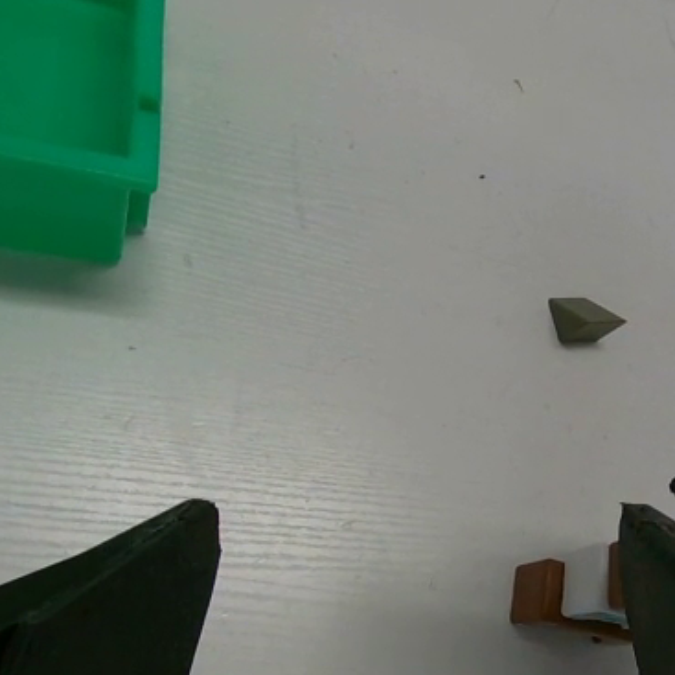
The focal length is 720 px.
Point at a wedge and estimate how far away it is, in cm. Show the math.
Location: (583, 319)
Edges: (552, 321), (624, 321)
Size in the image = 624 - 552 = 72 px
Real size ~ 4.0 cm
Depth = focal length * real size / size in the image = 720 * 4.0 / 72 = 40.0 cm
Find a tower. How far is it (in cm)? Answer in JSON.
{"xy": [569, 593], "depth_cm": 33.0}
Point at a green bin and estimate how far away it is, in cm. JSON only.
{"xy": [13, 116], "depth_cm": 32.5}
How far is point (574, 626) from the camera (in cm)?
33.7
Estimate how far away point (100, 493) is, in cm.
29.4
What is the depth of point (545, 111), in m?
0.473
